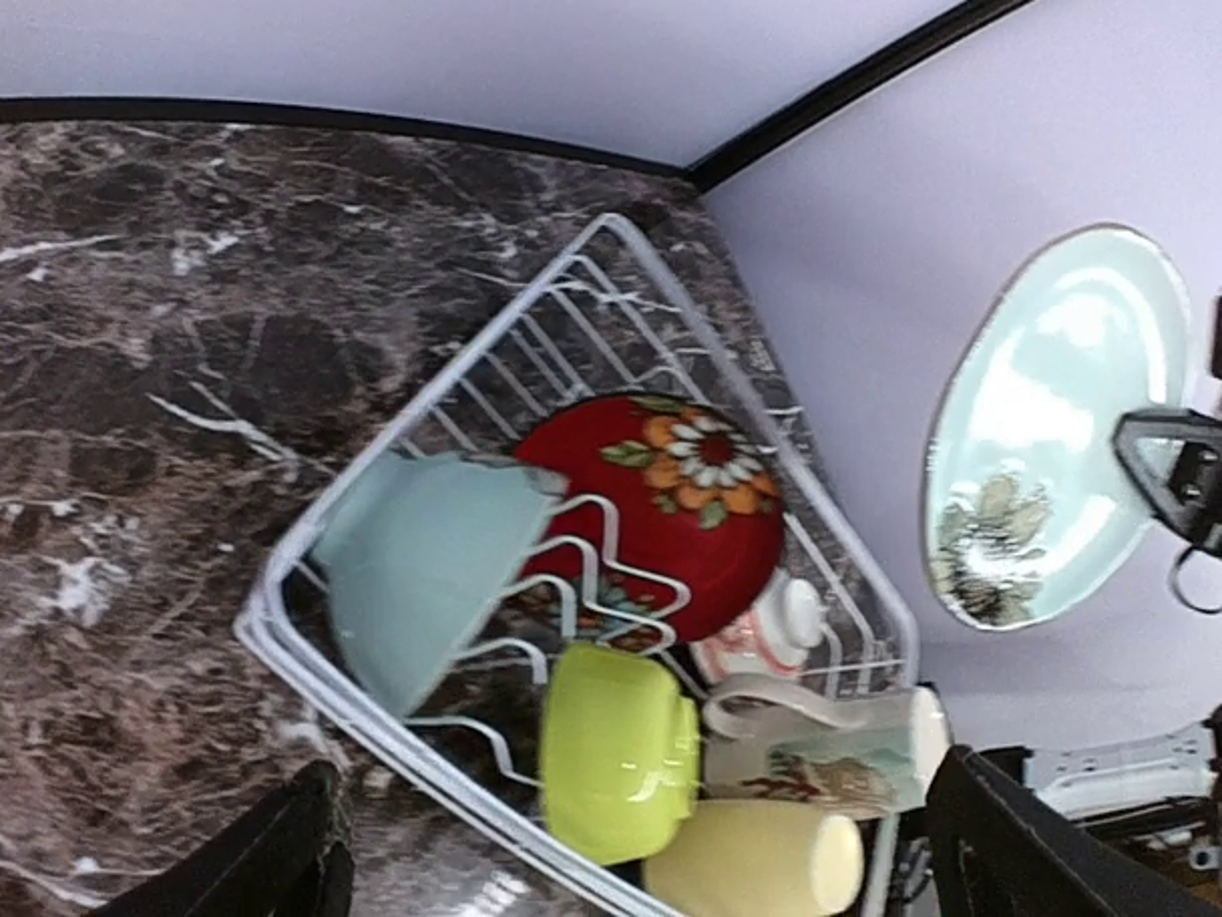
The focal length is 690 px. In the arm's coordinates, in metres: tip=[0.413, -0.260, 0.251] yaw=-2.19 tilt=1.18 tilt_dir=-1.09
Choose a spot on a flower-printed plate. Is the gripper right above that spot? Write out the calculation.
Flower-printed plate: at (1034, 513)
Where the gripper would land: (226, 774)
Error right in the picture ≈ 0.262 m
Error up in the picture ≈ 0.120 m
Picture right, in the arm's axes = (cos(yaw), sin(yaw)) = (cos(-2.19), sin(-2.19)) = (-0.580, -0.814)
Picture up, in the arm's axes = (-sin(yaw), cos(yaw)) = (0.814, -0.580)
Move = error right × picture right + error up × picture up = 0.262 × (-0.580, -0.814) + 0.120 × (0.814, -0.580) = (-0.054, -0.283) m
Target = tip + move = (0.413, -0.260) + (-0.054, -0.283) = (0.359, -0.543) m
Length of the move = √((-0.054)² + (-0.283)²) = 0.288 m
Lined up (within 0.02 m)? 0.288 ≥ 0.02, so no
